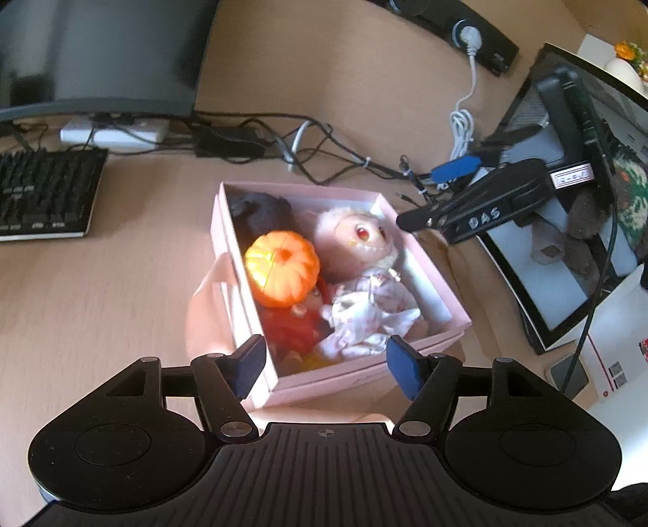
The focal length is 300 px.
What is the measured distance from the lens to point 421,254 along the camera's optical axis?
305mm

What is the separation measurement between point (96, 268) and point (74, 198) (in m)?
0.09

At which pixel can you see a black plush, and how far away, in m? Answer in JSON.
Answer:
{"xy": [259, 211], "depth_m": 0.255}

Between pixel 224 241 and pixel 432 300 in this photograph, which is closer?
pixel 224 241

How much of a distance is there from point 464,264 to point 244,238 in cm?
36.6

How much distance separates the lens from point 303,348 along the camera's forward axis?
0.687 ft

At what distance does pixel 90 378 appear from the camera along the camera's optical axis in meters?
0.17

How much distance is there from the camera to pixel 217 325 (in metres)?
0.24

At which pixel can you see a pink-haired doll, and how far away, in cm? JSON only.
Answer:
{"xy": [357, 239], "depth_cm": 27.7}

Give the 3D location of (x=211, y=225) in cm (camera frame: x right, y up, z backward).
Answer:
(-11.9, 4.3, -30.0)

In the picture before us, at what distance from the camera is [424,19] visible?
33.6cm

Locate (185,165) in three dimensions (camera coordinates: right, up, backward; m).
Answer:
(-0.195, 0.142, -0.375)

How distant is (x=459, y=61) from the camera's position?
41.5 cm

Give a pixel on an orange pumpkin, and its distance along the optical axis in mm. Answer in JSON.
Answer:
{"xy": [282, 268], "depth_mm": 206}

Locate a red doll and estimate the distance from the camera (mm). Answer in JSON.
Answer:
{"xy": [290, 324], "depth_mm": 211}

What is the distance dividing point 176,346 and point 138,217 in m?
0.16

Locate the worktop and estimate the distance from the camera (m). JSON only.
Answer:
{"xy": [101, 292], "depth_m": 0.215}

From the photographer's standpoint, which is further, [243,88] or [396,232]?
[243,88]

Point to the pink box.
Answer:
(367, 375)

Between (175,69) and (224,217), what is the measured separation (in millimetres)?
195

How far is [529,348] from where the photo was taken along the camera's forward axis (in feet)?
1.25

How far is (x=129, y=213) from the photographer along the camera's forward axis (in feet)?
0.93
